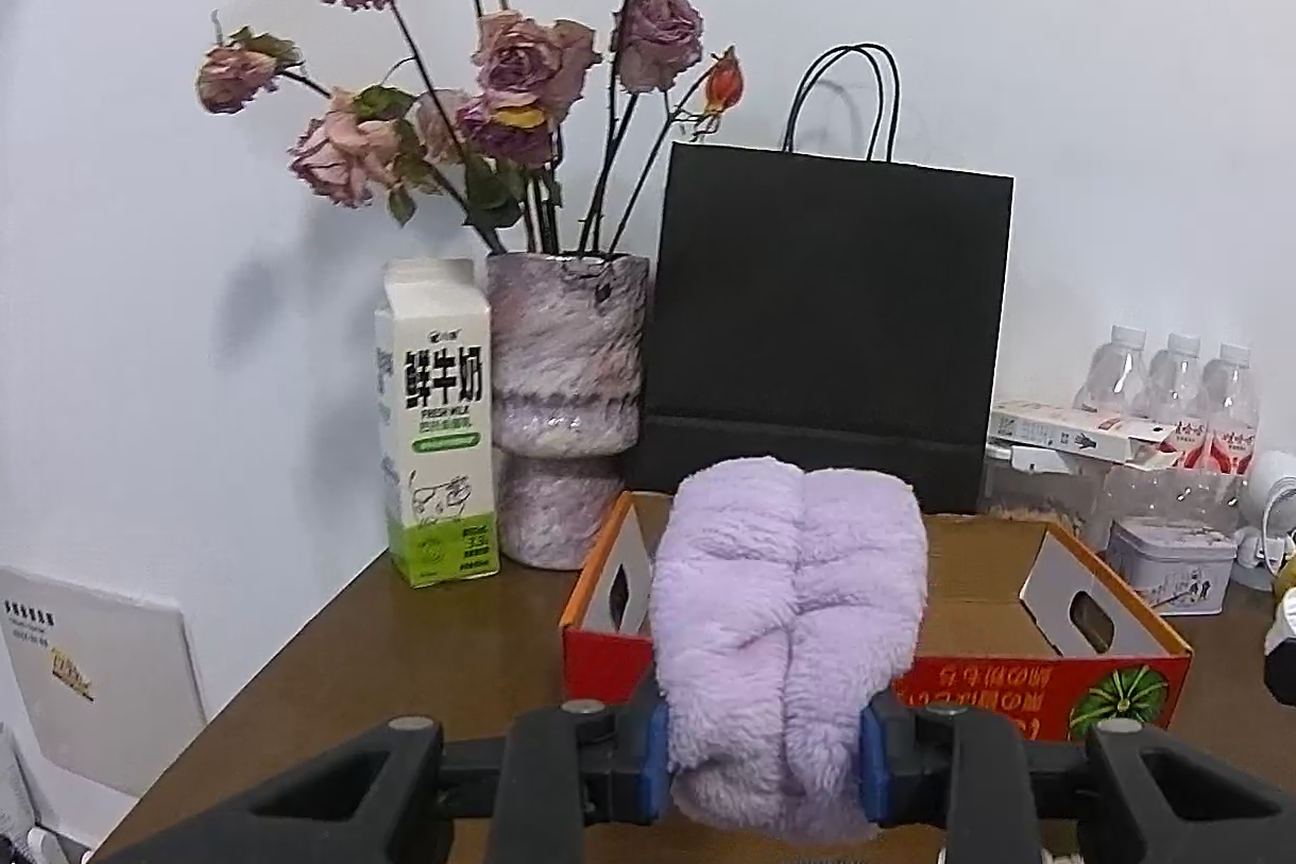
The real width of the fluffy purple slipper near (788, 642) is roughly 4 cm.
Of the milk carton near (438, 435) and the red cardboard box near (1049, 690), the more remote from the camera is the milk carton.
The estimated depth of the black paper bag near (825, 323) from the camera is 56 cm.
